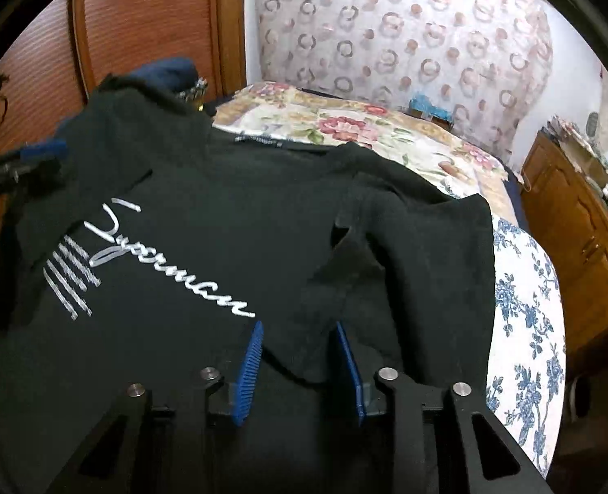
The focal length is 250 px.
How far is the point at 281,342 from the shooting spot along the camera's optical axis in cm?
11.5

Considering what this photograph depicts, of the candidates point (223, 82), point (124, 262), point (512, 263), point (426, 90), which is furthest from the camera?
point (426, 90)

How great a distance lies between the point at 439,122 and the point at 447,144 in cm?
56.4

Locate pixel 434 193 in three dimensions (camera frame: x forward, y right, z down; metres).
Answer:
(0.192, 0.110, -0.047)

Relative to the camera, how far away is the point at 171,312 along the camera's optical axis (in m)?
0.120

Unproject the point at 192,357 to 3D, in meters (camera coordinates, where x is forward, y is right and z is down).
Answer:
(0.105, -0.053, 0.052)

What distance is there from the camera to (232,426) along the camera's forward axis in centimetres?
5.6

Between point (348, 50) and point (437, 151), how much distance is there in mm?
1133

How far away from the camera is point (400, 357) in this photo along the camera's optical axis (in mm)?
112

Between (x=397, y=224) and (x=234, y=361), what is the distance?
0.396 ft

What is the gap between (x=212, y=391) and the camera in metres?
0.063

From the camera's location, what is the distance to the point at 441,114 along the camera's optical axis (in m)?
1.273

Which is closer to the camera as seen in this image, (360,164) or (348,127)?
(360,164)

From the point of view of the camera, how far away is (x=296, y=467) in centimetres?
7.4

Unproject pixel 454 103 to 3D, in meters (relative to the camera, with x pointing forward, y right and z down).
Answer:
(1.264, 0.986, -0.961)

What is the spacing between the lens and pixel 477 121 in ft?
4.085

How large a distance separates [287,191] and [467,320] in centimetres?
15.4

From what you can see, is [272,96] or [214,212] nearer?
[214,212]

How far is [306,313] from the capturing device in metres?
0.127

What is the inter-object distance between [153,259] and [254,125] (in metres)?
0.809

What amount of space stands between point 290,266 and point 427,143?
36.77 inches

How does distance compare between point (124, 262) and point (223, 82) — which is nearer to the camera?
point (124, 262)

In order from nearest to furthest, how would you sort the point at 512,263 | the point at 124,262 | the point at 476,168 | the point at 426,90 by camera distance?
the point at 124,262 < the point at 512,263 < the point at 476,168 < the point at 426,90
